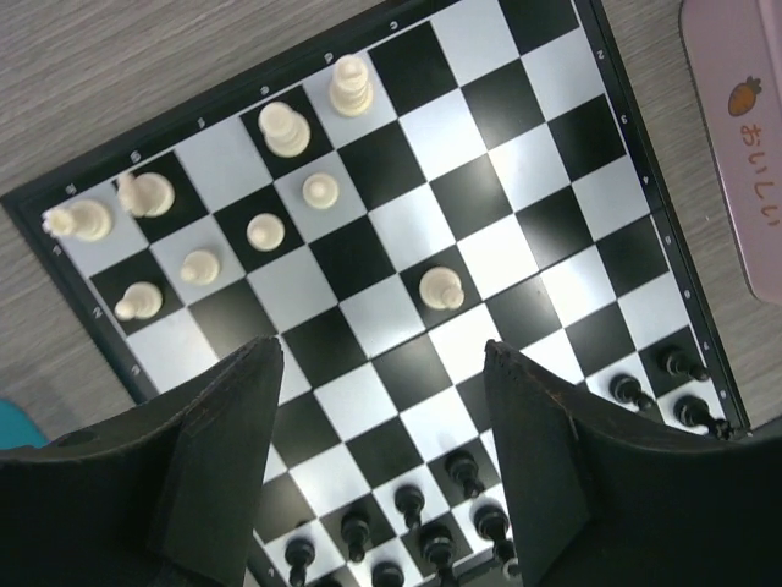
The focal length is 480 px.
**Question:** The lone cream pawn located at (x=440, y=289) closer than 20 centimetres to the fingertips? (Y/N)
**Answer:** Y

